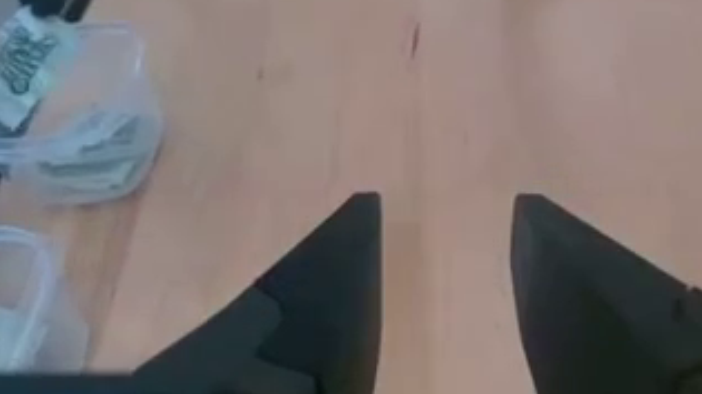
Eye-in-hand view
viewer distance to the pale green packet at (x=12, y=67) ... 0.34 m
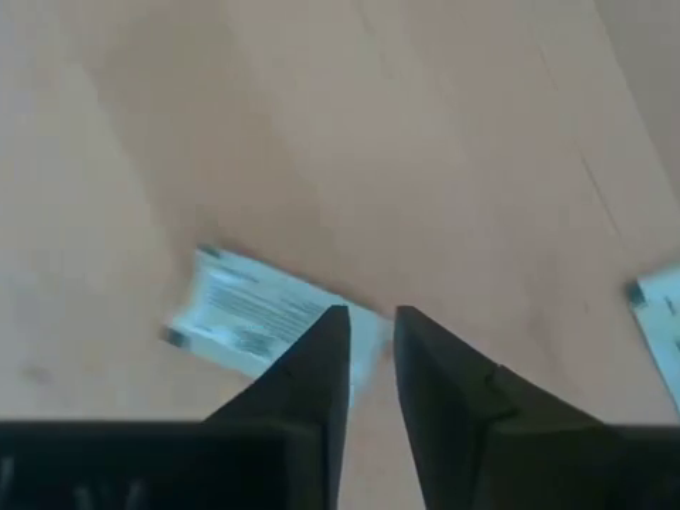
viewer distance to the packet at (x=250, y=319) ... 0.14 m
